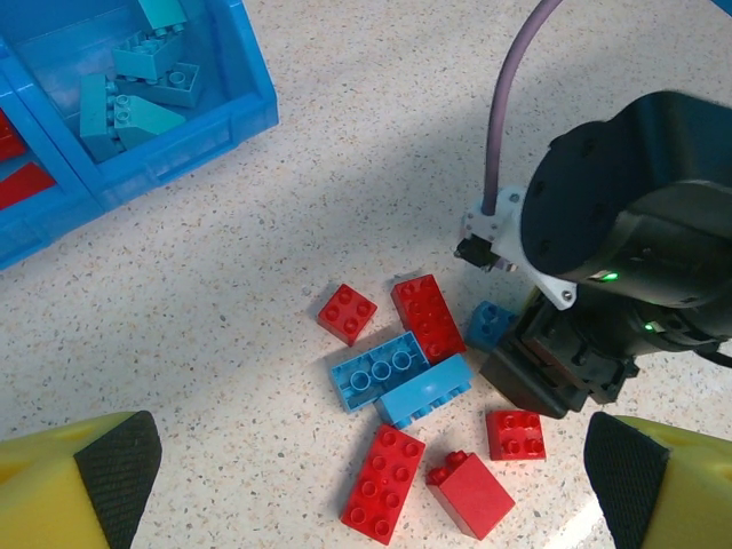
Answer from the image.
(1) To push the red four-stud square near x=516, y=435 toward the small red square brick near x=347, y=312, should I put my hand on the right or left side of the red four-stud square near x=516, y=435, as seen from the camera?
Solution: right
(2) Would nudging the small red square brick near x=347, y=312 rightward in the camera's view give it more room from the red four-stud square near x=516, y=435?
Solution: no
